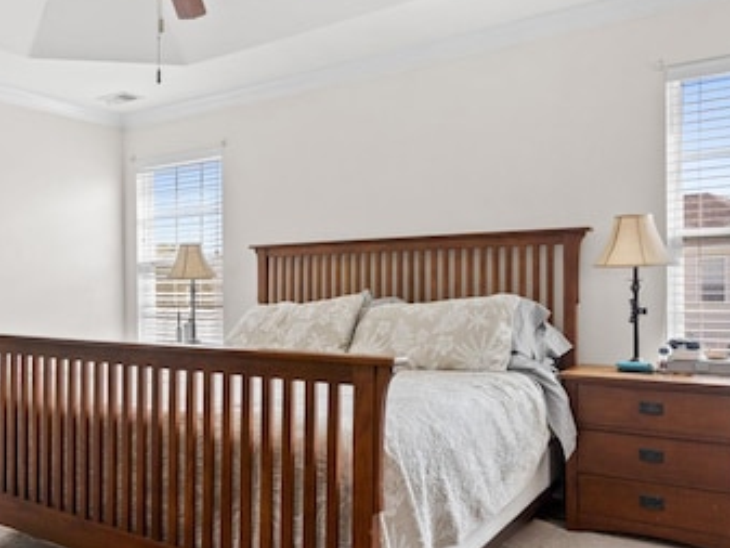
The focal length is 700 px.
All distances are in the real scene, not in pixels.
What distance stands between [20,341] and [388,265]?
7.50 feet

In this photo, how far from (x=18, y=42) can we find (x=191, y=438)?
295 cm

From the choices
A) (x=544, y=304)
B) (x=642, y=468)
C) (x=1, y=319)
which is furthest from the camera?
(x=1, y=319)

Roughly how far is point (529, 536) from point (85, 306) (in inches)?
142

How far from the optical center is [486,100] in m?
4.09

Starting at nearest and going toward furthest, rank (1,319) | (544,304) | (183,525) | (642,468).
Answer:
1. (183,525)
2. (642,468)
3. (544,304)
4. (1,319)

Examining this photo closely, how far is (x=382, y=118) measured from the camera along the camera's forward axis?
441cm

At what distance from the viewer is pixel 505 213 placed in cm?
401

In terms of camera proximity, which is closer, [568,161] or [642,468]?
[642,468]

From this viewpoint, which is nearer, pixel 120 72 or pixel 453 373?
pixel 453 373

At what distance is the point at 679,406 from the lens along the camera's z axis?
10.1 feet

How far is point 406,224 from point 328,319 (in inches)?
33.4

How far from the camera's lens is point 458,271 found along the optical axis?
406 centimetres

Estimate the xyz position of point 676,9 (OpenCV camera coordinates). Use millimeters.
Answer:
(1453, -1255, 3643)

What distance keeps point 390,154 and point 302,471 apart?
2.82 m

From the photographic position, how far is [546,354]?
359 centimetres

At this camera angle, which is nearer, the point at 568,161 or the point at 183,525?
the point at 183,525

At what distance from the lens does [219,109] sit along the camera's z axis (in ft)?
16.6

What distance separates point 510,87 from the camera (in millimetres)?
4025

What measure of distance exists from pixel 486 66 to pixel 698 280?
61.8 inches

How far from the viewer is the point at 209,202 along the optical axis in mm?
5141

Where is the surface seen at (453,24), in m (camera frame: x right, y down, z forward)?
(0.46, -1.35, 3.95)

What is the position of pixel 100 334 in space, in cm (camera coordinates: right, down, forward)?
(-211, 48, 533)
